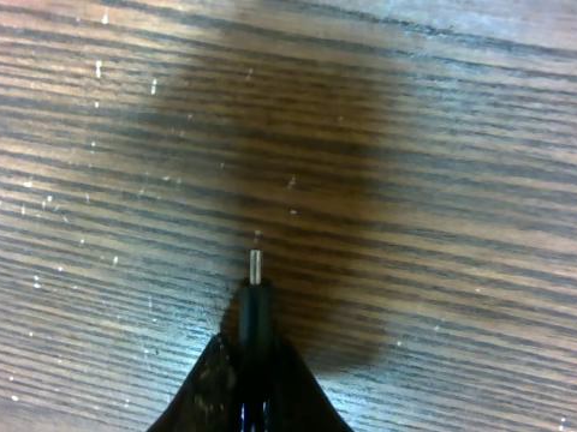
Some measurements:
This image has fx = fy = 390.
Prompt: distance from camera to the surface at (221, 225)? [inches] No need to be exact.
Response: 3

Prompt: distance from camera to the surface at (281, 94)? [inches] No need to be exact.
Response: 3

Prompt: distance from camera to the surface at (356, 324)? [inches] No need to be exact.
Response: 4

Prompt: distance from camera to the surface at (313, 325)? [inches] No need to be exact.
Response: 4

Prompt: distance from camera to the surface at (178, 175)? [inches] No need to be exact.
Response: 3

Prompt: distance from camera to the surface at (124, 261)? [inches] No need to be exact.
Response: 4

